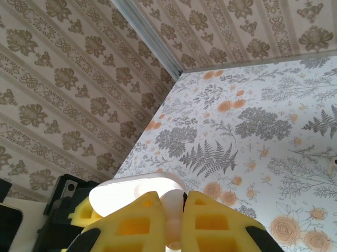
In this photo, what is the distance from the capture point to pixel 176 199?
88 millimetres

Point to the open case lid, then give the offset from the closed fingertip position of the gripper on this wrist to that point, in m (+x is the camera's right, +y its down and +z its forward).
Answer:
(131, 192), offset (-0.021, 0.000, 0.015)

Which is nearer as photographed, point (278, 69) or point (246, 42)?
point (278, 69)

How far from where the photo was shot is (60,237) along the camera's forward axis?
0.145 metres

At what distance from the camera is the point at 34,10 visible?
55.0 cm

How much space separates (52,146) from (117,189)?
1.977 feet

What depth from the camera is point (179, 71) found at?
87.1 cm

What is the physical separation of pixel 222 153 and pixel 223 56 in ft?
1.225

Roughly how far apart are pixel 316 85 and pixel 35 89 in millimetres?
706

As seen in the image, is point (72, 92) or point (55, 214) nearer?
point (55, 214)

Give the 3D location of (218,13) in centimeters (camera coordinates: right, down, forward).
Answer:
(13.4, -31.2, 56.5)

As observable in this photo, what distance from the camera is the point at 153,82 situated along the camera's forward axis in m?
0.825

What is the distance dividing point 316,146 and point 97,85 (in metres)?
0.620

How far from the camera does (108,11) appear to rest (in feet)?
2.221

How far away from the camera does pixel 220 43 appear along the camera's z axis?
650 millimetres

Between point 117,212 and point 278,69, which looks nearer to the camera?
point 117,212

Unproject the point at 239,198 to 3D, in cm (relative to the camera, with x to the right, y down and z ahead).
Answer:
(13.1, 13.9, 38.8)

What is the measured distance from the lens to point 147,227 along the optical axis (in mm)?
72
